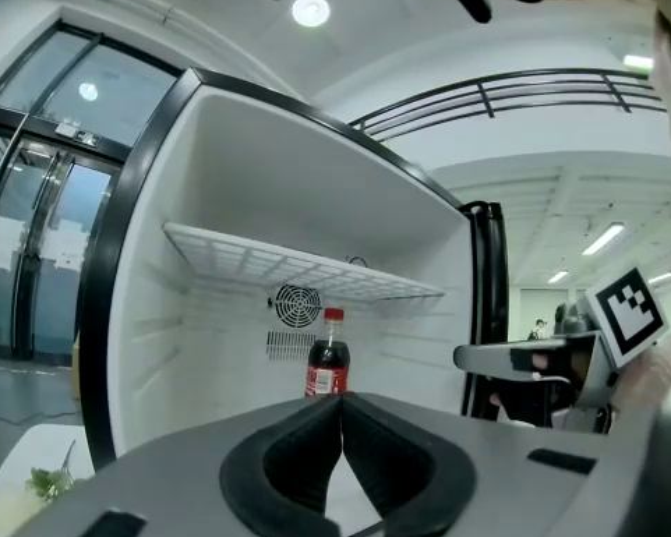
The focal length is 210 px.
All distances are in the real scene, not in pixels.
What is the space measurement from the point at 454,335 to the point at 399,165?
0.815 ft

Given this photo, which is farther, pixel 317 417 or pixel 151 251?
pixel 151 251

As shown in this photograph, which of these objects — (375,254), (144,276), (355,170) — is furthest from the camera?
(375,254)

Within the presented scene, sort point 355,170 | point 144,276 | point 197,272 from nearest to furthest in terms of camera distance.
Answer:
point 144,276, point 355,170, point 197,272

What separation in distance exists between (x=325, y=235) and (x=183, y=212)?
236 mm

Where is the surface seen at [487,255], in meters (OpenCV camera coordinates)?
(0.226, -0.024, 0.274)

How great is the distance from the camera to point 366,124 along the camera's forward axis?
2.67 meters

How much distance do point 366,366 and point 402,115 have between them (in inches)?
116.24

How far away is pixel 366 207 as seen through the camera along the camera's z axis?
0.29 m

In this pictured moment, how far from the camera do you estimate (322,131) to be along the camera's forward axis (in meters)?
0.19

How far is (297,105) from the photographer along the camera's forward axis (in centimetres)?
18.1

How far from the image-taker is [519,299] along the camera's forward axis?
171.39 inches

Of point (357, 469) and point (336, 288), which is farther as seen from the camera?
point (336, 288)

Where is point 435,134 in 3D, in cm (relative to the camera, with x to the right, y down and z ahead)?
(99.9, -138.7, 186.5)

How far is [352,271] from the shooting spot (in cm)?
23.4

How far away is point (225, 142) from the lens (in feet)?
0.61

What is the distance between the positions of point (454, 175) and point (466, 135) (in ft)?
1.34

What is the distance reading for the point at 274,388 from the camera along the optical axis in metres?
0.31

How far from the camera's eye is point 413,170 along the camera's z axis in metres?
0.25

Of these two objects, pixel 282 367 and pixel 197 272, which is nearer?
pixel 197 272

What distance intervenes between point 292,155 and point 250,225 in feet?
0.51

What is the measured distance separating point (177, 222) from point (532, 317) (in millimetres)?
6492

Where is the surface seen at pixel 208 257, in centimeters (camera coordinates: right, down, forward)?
(-14.3, -1.5, 21.9)
